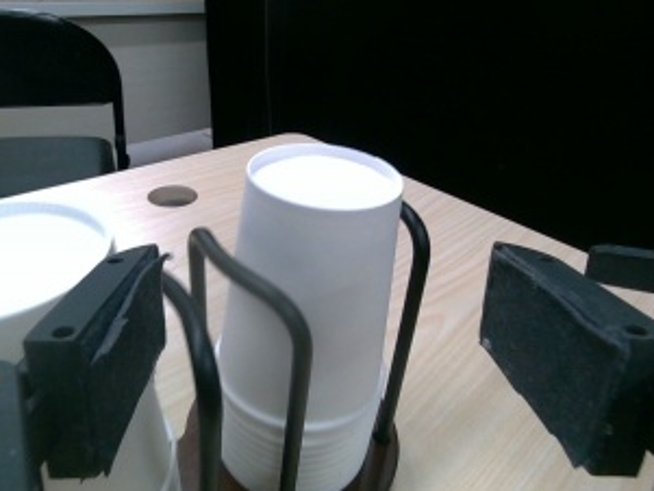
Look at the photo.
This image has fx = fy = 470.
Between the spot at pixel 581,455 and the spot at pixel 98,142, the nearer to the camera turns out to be the spot at pixel 581,455.
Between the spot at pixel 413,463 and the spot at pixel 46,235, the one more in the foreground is the spot at pixel 46,235.
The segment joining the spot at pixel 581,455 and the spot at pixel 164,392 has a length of 231 mm.
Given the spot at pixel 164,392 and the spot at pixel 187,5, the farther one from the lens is the spot at pixel 187,5.
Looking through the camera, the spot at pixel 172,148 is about 1672 mm away.
